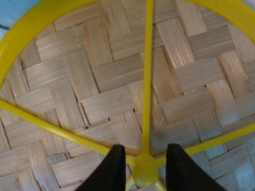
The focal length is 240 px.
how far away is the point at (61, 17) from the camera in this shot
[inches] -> 5.7 inches
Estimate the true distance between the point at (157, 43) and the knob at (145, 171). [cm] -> 7.2 centimeters
